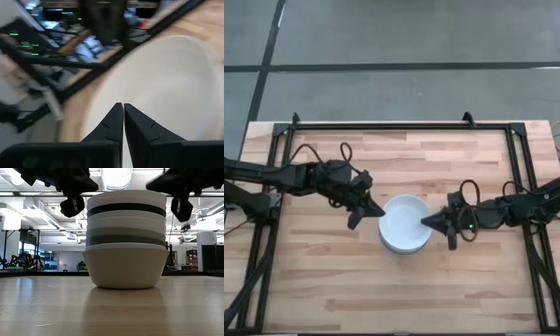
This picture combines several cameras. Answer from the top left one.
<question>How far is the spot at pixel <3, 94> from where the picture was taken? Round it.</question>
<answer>379 centimeters.</answer>
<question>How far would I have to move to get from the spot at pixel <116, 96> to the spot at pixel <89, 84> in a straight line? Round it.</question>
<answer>42 centimeters.</answer>
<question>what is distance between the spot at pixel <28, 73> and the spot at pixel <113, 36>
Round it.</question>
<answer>49 centimeters.</answer>
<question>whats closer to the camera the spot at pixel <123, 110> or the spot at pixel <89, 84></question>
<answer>The spot at pixel <123, 110>.</answer>
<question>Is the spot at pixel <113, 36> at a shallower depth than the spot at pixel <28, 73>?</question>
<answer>Yep.</answer>
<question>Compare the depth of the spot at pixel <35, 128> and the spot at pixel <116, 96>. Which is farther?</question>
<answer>The spot at pixel <35, 128>.</answer>
